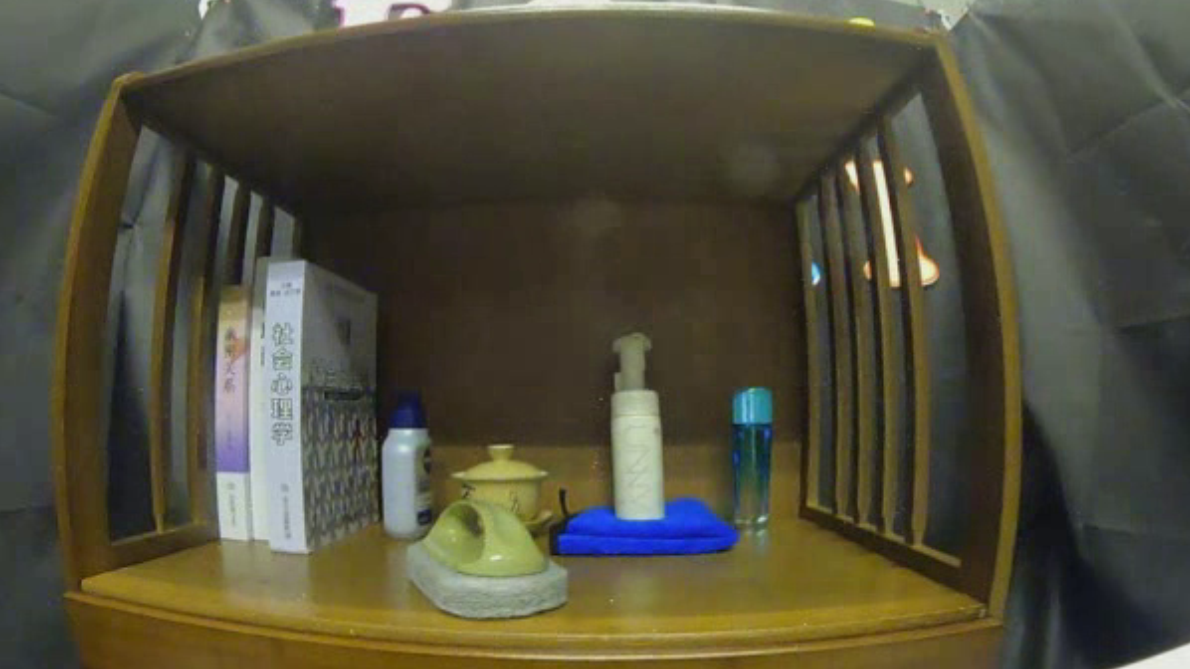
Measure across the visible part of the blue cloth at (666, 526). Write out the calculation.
Real size ≈ 12.6 cm
Edge pixels: (566, 526), (731, 526)
Size in the image = 731 − 566 = 165 px
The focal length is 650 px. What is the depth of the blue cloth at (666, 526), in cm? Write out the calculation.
Distance = focal length × real size / size in the image = 650 × 12.6 / 165 = 49.6 cm
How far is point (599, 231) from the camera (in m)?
0.640
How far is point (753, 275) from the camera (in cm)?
62.7
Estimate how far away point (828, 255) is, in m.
0.524
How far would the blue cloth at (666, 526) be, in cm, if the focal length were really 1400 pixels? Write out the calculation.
Distance = focal length × real size / size in the image = 1400 × 12.6 / 165 = 106.9 cm
